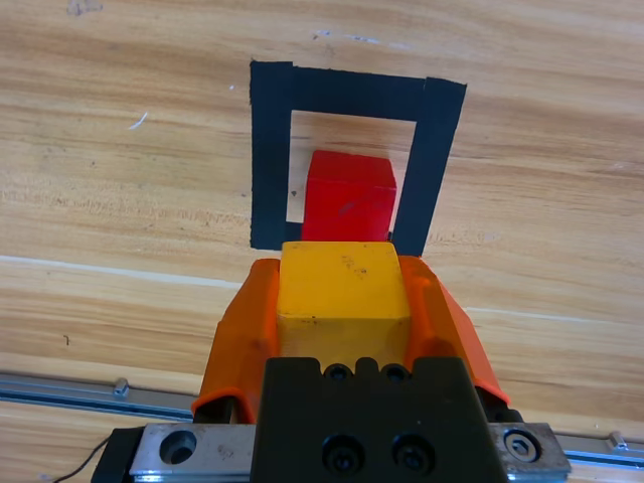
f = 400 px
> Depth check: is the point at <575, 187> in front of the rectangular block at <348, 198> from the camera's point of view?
No
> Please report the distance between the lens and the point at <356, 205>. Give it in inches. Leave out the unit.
6.9
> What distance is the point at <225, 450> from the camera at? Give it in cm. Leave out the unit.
7.6
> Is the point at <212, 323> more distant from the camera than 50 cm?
No
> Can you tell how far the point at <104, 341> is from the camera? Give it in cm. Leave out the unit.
28.8
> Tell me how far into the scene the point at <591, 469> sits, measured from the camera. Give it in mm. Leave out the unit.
334
